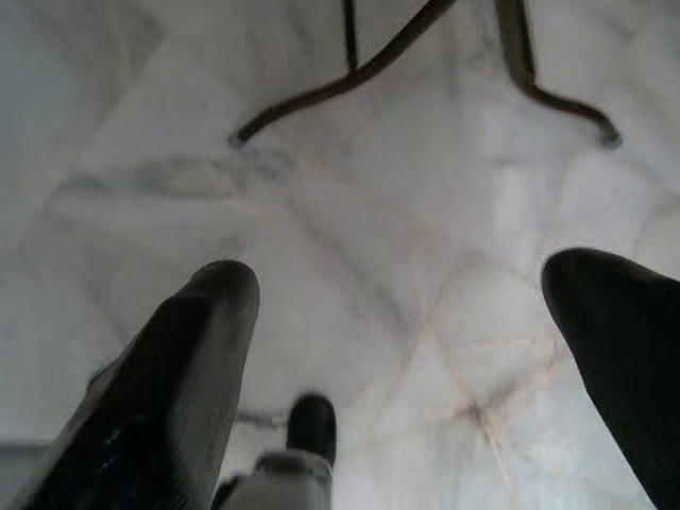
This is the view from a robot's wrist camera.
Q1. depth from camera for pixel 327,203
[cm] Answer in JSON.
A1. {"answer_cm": 70.0}

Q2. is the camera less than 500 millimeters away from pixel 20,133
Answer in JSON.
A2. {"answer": false}

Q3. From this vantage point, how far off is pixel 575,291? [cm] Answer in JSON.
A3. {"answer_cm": 9.1}

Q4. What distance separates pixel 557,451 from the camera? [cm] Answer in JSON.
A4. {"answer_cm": 63.7}

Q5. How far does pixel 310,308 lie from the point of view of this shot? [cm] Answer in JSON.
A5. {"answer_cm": 66.7}

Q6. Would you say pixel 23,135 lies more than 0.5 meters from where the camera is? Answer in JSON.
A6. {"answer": true}

